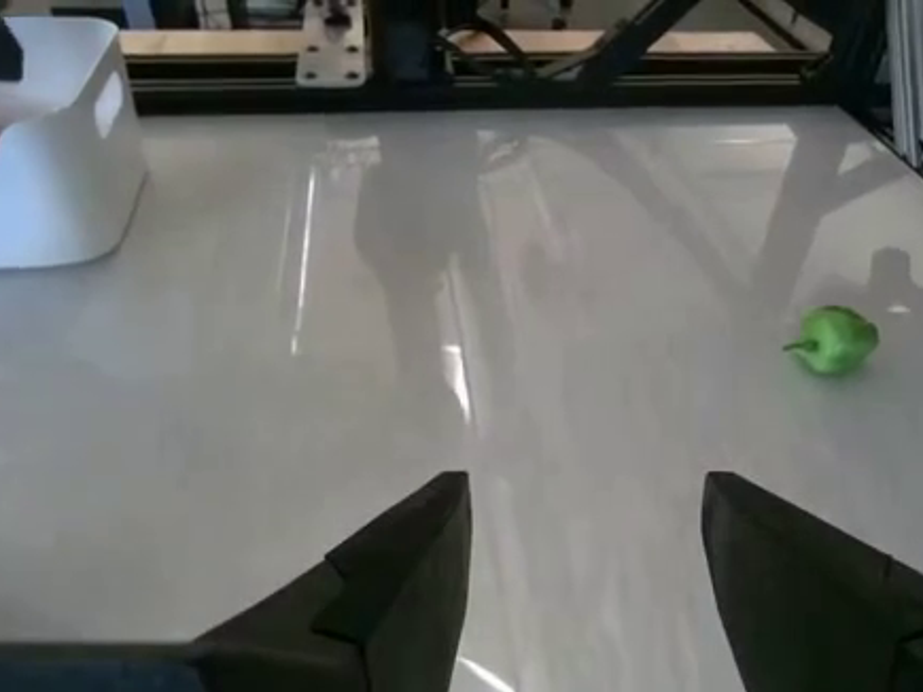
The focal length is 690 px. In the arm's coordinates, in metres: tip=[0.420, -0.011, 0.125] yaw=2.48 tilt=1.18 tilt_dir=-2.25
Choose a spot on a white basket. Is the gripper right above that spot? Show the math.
White basket: at (35, 211)
Going straight down, the gripper lands: below the image
Offset right in the image ≈ -0.245 m
Offset up in the image ≈ 0.230 m
Image right, in the arm's axes = (cos(yaw), sin(yaw)) = (cos(2.48), sin(2.48)) = (-0.789, 0.614)
Image up, in the arm's axes = (-sin(yaw), cos(yaw)) = (-0.614, -0.789)
Move = offset right × image right + offset up × image up = -0.245 × (-0.789, 0.614) + 0.230 × (-0.614, -0.789) = (0.052, -0.332) m
New position = tip + move = (0.420, -0.011) + (0.052, -0.332) = (0.472, -0.343) m
Length of the move = √(0.052² + (-0.332)²) = 0.336 m
Lined up (within 0.02 m)? 0.336 ≥ 0.02, so no
